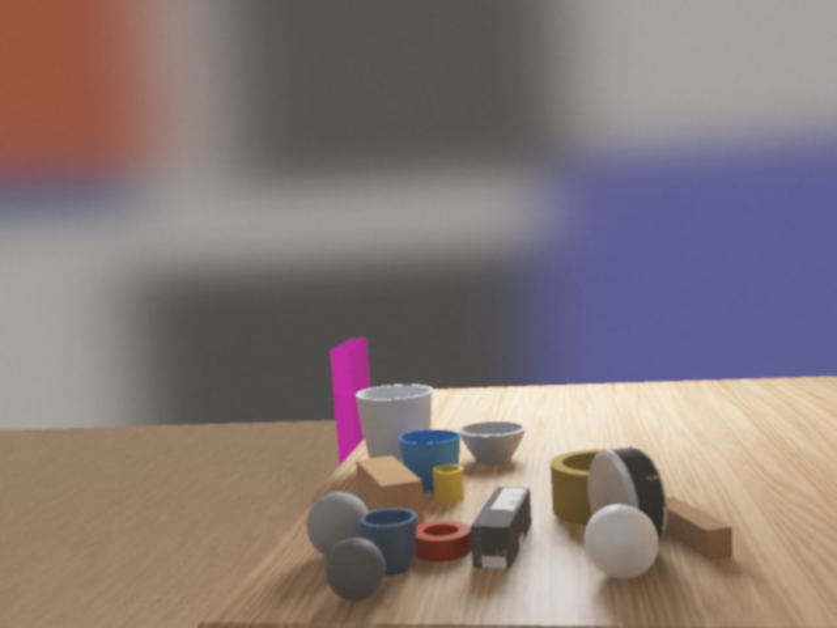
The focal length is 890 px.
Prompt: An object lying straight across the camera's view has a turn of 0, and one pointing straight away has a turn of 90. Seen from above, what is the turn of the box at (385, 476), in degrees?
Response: Around 73 deg

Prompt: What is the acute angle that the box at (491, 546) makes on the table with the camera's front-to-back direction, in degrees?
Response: Around 16 deg

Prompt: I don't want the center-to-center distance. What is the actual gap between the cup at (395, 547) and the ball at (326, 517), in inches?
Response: Around 0.3 inches

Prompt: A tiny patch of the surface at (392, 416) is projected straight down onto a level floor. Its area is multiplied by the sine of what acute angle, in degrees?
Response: Around 6 deg

